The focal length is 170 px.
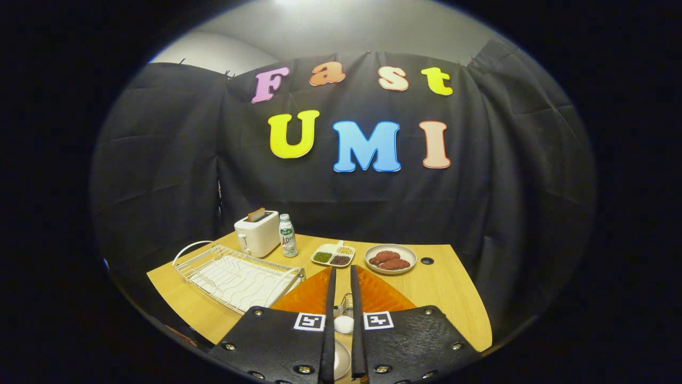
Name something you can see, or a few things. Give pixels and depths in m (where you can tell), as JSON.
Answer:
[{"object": "pale plate", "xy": [341, 361]}, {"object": "wire basket", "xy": [346, 303]}, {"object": "orange ribbed mat", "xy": [311, 296]}, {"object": "white spoon", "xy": [343, 324]}, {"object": "small bottle", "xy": [287, 236], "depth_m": 0.626}, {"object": "white toaster", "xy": [257, 233], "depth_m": 0.588}]

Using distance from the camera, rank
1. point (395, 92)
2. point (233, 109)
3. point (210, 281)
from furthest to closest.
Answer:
point (233, 109), point (395, 92), point (210, 281)

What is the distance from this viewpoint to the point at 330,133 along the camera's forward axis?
0.855 meters

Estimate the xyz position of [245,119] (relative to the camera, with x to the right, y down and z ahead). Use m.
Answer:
(-0.642, -0.580, 0.866)

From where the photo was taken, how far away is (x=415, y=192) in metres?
0.881

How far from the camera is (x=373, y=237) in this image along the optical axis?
3.140 feet

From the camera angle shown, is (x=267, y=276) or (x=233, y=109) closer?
(x=267, y=276)

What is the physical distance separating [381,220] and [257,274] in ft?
2.247

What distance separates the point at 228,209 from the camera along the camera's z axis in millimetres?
1003

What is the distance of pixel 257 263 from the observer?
1.885 ft

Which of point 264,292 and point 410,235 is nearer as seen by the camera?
point 264,292

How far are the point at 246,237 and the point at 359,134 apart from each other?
0.755 meters

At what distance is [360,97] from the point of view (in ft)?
2.612

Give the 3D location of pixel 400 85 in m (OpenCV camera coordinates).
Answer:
(0.313, -0.747, 0.755)

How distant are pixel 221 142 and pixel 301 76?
0.723 m

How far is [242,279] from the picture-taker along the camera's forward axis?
0.453 metres

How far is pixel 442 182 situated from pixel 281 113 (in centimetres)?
101.6

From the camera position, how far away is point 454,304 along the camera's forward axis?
1.117ft
